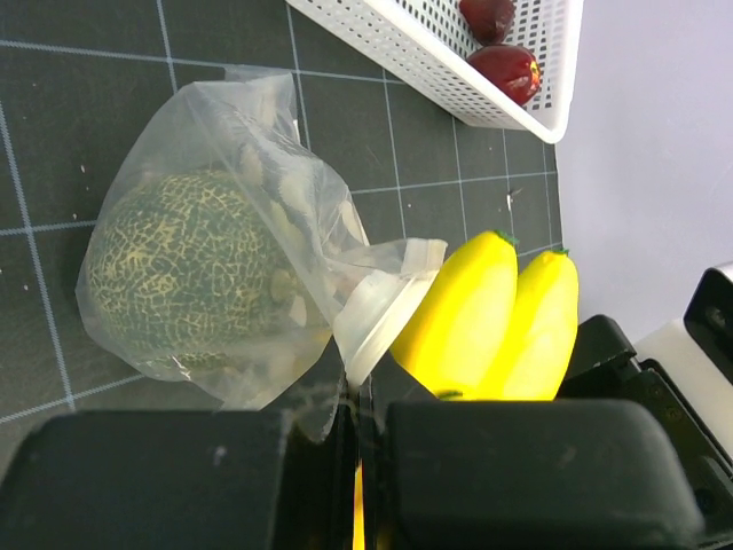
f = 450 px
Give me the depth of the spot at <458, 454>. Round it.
3 centimetres
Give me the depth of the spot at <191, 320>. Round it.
22 centimetres
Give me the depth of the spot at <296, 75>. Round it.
39 centimetres
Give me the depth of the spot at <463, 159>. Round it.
54 centimetres
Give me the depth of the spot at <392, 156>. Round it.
46 centimetres
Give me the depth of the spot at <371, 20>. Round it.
34 centimetres
